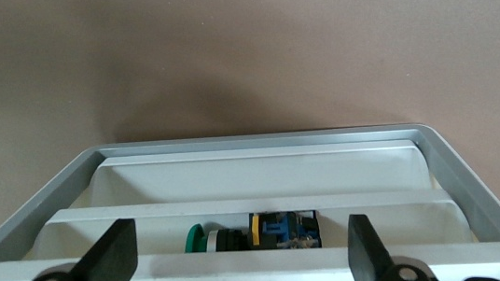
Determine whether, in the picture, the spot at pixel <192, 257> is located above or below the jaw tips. Below
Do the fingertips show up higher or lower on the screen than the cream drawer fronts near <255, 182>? Lower
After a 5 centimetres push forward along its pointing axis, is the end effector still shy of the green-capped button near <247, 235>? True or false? False
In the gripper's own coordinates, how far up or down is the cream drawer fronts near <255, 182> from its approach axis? Down by 2.2 centimetres
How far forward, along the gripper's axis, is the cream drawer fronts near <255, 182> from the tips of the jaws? 11.6 centimetres
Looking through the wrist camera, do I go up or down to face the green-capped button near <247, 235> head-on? Down
